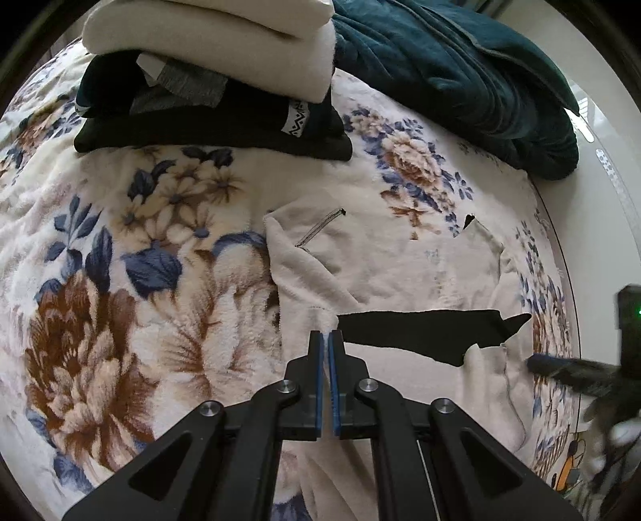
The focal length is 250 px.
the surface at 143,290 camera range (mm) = 134
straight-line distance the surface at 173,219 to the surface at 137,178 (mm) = 62
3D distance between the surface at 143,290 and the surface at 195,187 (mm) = 91
